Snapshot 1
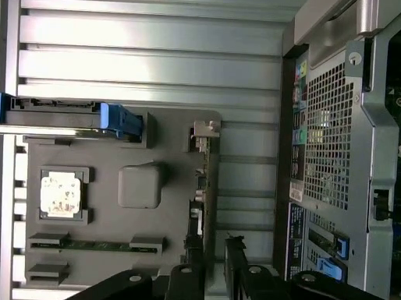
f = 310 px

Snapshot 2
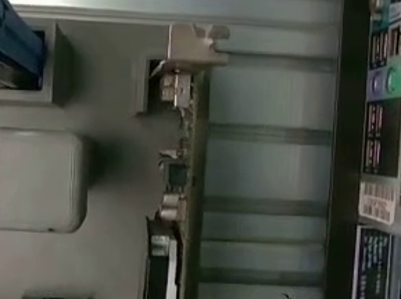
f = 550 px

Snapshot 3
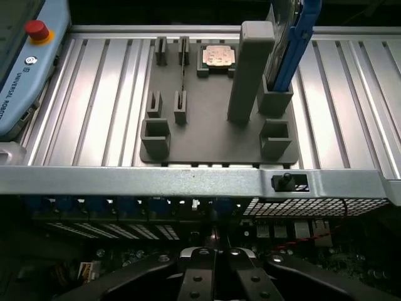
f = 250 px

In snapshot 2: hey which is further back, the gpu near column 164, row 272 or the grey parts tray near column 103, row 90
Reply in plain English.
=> In terms of distance to the camera, between the gpu near column 164, row 272 and the grey parts tray near column 103, row 90 the larger belongs to the grey parts tray.
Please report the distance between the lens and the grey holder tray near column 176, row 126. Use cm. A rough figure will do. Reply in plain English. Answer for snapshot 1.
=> The camera sees the grey holder tray near column 176, row 126 at a depth of 35 cm.
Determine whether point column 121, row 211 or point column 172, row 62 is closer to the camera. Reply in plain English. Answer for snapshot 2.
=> From the camera's viewpoint, the closer of point column 121, row 211 and point column 172, row 62 is point column 172, row 62.
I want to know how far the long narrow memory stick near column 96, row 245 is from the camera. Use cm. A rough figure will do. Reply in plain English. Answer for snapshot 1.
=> The z-distance from the camera to the long narrow memory stick near column 96, row 245 is 34 cm.
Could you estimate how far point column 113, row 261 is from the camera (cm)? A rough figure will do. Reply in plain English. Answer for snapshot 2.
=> Point column 113, row 261 is at a depth of 29 cm.
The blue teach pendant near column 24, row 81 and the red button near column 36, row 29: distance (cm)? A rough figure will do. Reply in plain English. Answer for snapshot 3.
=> The real-world distance between the blue teach pendant near column 24, row 81 and the red button near column 36, row 29 is approximately 9 cm.
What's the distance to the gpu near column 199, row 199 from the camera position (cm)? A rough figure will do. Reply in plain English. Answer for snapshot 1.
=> From where the picture was taken, the gpu near column 199, row 199 is about 29 cm away.
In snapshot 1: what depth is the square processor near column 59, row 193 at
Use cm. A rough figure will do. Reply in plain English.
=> Along the camera's viewing axis, the square processor near column 59, row 193 is 33 cm out.
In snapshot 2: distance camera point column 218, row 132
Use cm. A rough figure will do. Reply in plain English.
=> By my estimate, point column 218, row 132 is 30 cm from the camera.
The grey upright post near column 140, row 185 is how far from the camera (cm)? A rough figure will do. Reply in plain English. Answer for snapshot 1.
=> Seen from the camera, the grey upright post near column 140, row 185 lies at a depth of 21 cm.
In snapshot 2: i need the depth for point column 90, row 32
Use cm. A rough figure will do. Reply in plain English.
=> The z-distance from the camera to point column 90, row 32 is 29 cm.
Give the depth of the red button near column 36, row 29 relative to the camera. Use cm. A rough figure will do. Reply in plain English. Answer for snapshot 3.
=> The distance between the lens and the red button near column 36, row 29 is 36 cm.
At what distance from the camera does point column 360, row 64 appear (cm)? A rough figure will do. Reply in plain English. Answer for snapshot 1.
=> The estimated depth of point column 360, row 64 from the camera is 21 cm.
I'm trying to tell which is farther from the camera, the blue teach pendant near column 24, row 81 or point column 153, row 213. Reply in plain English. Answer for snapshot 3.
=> Comparing how far the blue teach pendant near column 24, row 81 and point column 153, row 213 are from the camera, the farther is the blue teach pendant near column 24, row 81.
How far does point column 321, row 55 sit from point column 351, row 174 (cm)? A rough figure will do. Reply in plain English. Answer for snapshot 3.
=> Between point column 351, row 174 and point column 321, row 55, the distance is 35 cm.
